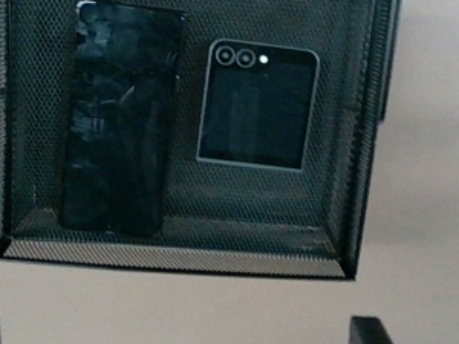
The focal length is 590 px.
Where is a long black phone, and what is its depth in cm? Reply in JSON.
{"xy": [120, 118], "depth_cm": 39.1}
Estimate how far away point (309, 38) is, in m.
0.401
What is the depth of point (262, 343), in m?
0.582
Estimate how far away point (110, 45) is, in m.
0.384
